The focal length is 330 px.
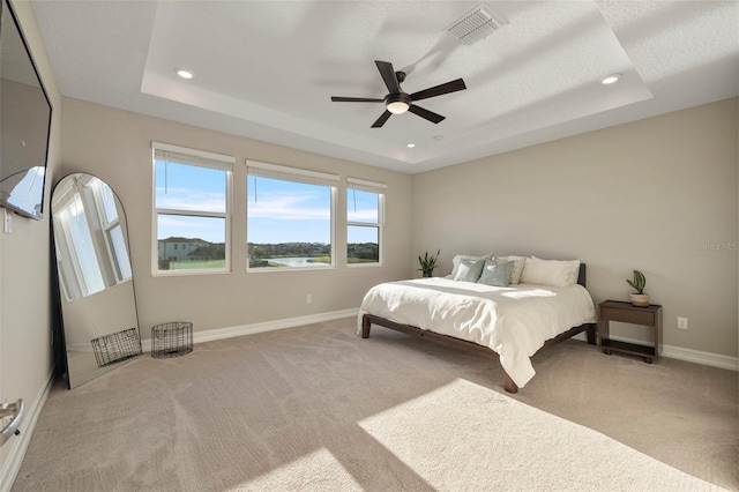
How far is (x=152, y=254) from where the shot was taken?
3557mm

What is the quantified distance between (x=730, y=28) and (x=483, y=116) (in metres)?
2.07

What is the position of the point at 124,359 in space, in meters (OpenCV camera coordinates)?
(-2.31, 1.07, 3.15)

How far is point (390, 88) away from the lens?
8.83 feet

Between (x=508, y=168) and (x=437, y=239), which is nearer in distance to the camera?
(x=508, y=168)

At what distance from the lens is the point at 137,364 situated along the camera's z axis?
3.10 metres

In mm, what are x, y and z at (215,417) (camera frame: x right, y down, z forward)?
(-1002, 1114, 2174)

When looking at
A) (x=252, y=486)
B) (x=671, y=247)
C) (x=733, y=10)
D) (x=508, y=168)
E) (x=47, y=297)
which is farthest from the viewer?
(x=508, y=168)

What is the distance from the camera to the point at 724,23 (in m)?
2.09

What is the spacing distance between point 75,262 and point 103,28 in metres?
1.85

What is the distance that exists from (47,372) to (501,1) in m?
4.14

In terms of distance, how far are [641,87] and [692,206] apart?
1.27 meters

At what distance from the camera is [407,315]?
11.5ft

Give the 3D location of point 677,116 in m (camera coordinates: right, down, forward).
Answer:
(3.10, -1.31, 3.37)

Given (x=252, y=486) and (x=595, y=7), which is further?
(x=595, y=7)

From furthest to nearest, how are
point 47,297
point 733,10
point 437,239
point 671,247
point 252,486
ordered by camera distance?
point 437,239
point 671,247
point 47,297
point 733,10
point 252,486

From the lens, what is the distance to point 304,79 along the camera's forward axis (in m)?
3.09

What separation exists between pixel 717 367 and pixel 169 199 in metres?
5.69

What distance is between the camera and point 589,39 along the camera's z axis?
8.18 ft

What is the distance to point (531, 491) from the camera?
1.54 metres

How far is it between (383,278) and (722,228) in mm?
4082

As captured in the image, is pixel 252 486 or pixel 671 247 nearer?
pixel 252 486

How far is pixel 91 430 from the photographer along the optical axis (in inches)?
79.4
